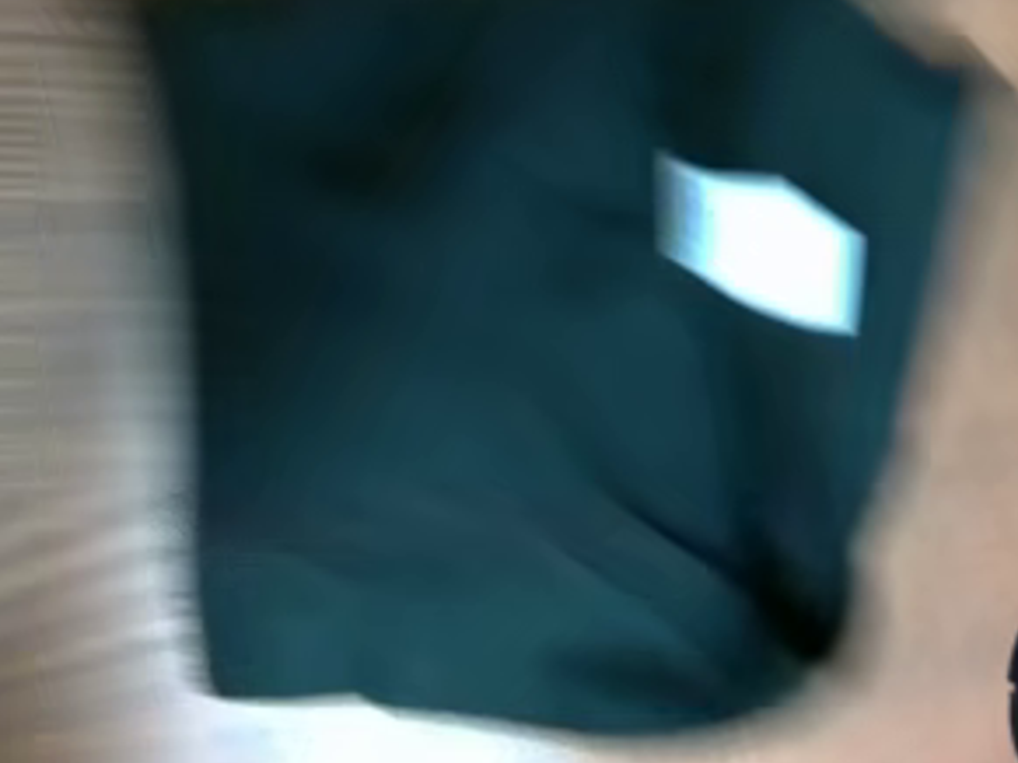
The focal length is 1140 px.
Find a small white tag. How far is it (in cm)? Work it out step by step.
Pixel: (750, 232)
Edges: (742, 299), (781, 180)
Apparent span = √((781 − 742)² + (299 − 180)²) = 125 px
True span ≈ 3.7 cm
Depth = focal length × true span ÷ apparent span = 1140 × 3.7 ÷ 125 = 33.7 cm
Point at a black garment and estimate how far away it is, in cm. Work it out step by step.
Pixel: (540, 460)
Edges: (193, 356), (924, 288)
Apparent span = √((924 − 193)² + (356 − 288)²) = 734 px
True span ≈ 21.6 cm
Depth = focal length × true span ÷ apparent span = 1140 × 21.6 ÷ 734 = 33.5 cm
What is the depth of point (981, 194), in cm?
33.7
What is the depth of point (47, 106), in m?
0.285
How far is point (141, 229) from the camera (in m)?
0.302
